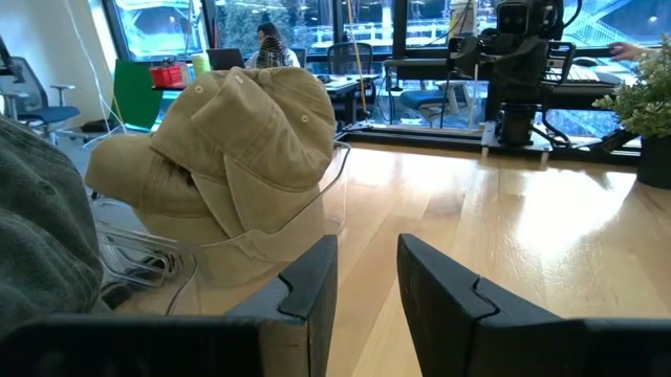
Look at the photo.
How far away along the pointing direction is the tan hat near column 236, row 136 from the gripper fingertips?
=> ~20.1 cm
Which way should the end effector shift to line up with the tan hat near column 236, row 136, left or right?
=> left
